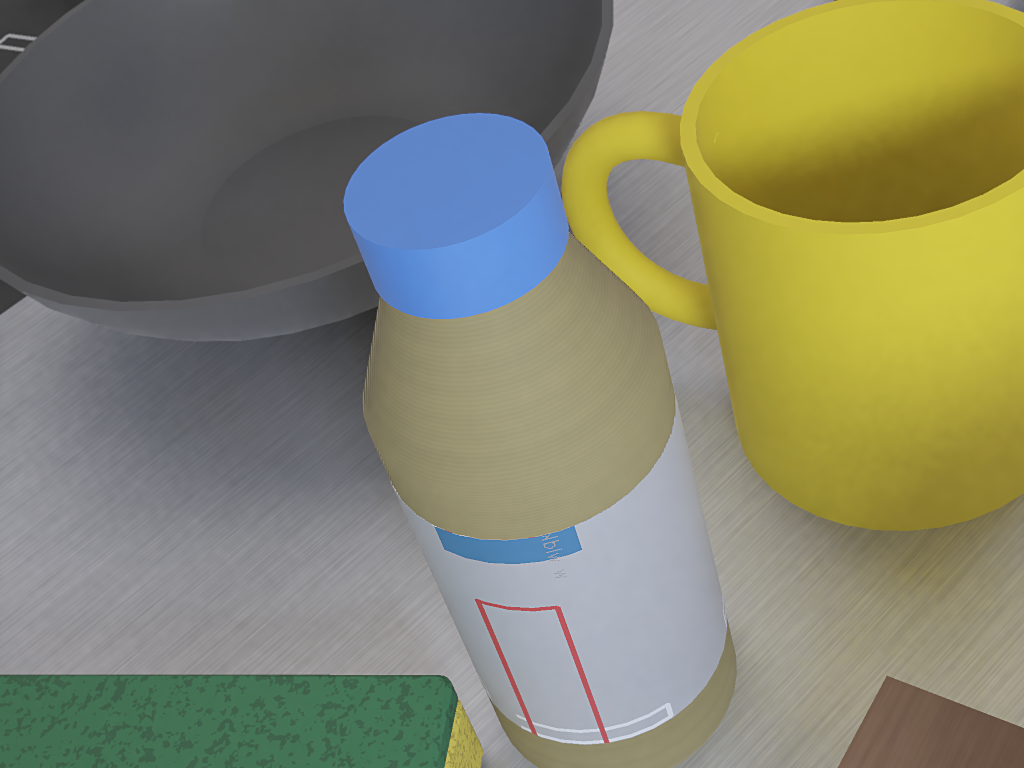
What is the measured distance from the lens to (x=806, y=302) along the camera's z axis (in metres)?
0.27

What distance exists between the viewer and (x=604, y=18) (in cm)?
37.7

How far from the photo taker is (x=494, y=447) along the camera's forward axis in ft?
0.72

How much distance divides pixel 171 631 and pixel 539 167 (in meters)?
0.17

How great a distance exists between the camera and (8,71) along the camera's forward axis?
17.02 inches

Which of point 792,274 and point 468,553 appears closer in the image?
point 468,553

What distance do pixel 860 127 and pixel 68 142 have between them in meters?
0.24

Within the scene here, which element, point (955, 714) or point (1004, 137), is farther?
point (1004, 137)

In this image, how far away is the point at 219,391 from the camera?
0.39 metres

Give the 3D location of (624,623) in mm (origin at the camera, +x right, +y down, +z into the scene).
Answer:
(19, 40, 249)

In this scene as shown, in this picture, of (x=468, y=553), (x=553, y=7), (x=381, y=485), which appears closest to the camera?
(x=468, y=553)

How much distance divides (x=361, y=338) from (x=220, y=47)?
0.13 m

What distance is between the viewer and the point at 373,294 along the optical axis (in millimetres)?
349

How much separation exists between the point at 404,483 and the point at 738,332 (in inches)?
3.49

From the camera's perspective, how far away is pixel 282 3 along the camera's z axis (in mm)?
467

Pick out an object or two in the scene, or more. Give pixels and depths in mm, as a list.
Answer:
- mug [854, 312]: 265 mm
- bottle [538, 451]: 219 mm

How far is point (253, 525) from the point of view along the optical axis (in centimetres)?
35.1

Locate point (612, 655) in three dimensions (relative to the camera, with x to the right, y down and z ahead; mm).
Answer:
(17, 46, 253)
